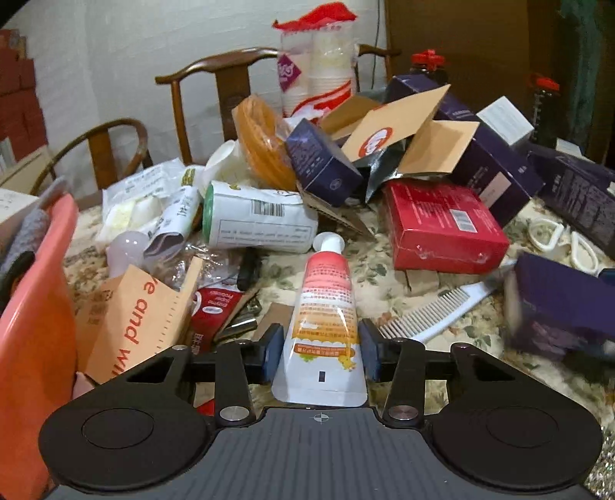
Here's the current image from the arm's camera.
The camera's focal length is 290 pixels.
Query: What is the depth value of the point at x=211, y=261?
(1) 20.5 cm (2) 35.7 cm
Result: 1
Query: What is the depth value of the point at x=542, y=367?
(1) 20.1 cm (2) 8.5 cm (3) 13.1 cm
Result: 3
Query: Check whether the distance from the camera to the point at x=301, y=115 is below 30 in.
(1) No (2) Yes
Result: 2
